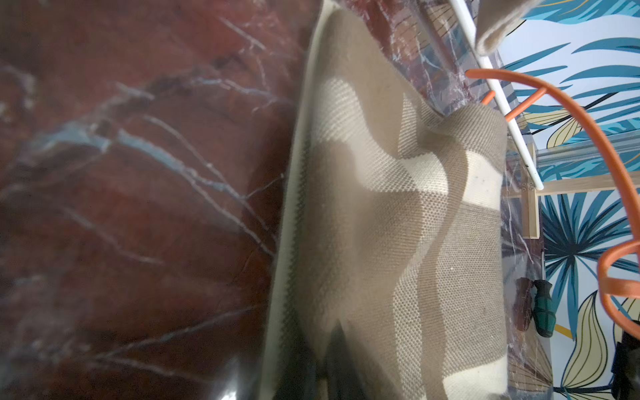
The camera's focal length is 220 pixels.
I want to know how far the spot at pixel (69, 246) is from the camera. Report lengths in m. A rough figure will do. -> That's 0.07m.
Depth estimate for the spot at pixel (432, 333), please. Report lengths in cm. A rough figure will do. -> About 14cm from the camera.
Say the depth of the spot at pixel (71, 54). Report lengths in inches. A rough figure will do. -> 3in.
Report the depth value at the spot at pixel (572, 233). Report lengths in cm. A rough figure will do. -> Somewhere near 59cm.
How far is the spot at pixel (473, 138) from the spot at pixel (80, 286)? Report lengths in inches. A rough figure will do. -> About 9in, straight-line.
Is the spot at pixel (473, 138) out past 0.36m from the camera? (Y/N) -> N
